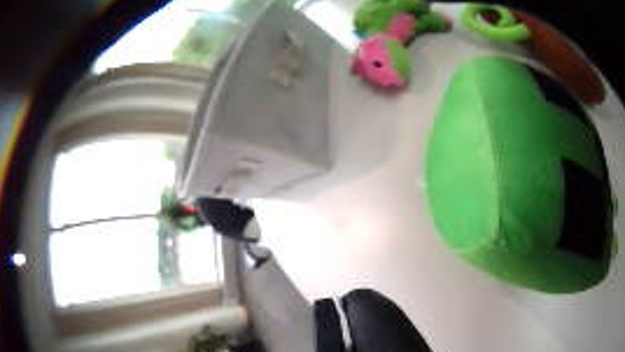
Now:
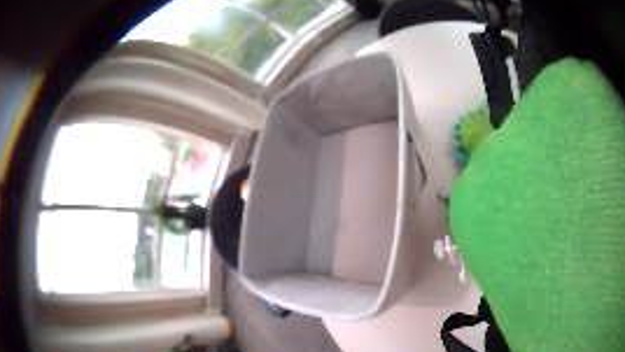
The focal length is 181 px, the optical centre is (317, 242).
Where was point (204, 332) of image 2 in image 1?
[222, 321]
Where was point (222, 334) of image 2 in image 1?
[240, 322]
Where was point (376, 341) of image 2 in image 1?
[315, 255]
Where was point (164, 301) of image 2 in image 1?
[182, 296]
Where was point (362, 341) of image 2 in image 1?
[302, 260]
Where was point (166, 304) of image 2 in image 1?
[184, 298]
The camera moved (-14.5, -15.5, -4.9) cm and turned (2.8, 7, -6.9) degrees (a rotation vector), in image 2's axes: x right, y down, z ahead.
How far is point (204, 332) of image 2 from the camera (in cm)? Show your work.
Same point in image 1: (222, 321)
Lens distortion: too large to triangulate
Depth by eye ≈ 160.9 cm
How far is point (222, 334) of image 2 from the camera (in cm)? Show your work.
Same point in image 1: (240, 322)
Lens distortion: too large to triangulate
Depth by eye ≈ 176.3 cm
